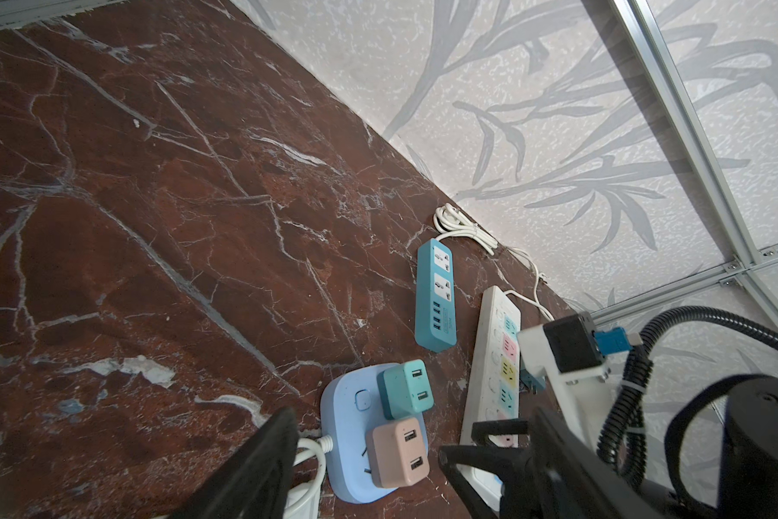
When listing objects in order starting from the image's right edge, does the white power strip at (x=494, y=377) come after or before the gripper?
before
Someone who gets it right says the white power strip at (x=494, y=377) is on which side of the gripper in the camera view, right or left?
right
If the true camera distance of the white power strip at (x=494, y=377) were mistakenly recorded as the distance of the light-blue cube socket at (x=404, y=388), would the recorded value for the light-blue cube socket be too high or too low?
too high
If y grows downward from the top of the photo, does the light-blue cube socket have a smaller y than the blue power strip at (x=433, y=287)?
no
In a depth map from this camera where larger values mean farther, would the white power strip at (x=494, y=377) have a larger value than the light-blue cube socket?
yes
